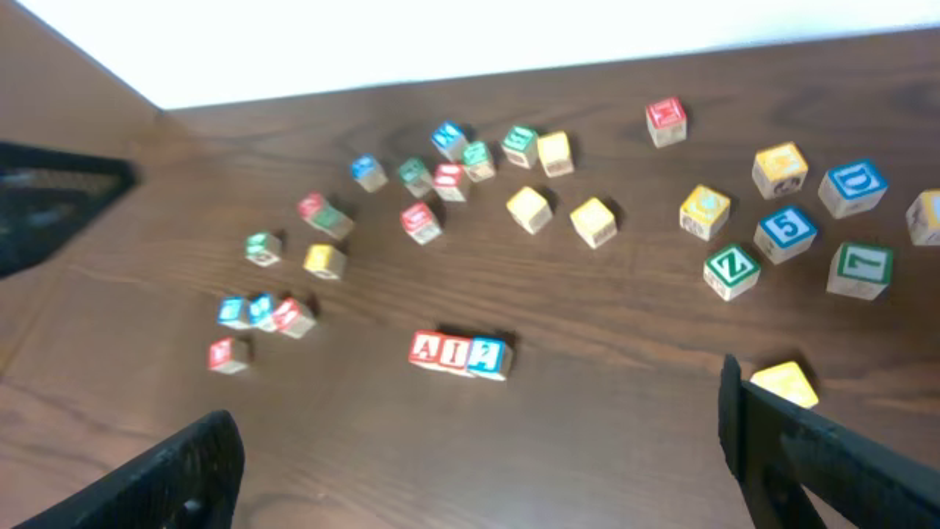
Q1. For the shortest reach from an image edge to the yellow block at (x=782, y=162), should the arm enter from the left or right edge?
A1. right

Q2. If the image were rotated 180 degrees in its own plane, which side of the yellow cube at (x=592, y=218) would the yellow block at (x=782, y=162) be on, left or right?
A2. left

